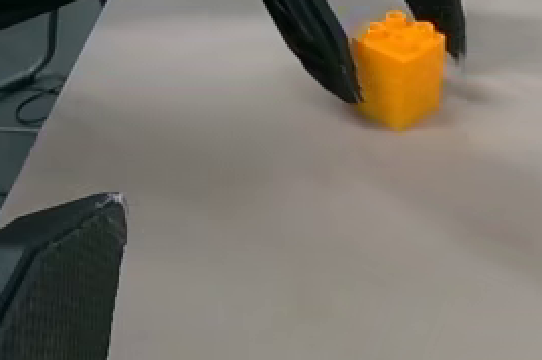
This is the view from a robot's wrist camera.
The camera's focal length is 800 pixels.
Confirm or deny: the orange cube is wider than 20 millimetres. Yes or no?
Yes
Please tell me the depth of the orange cube as seen from the camera. Use millimeters.
~324 millimetres
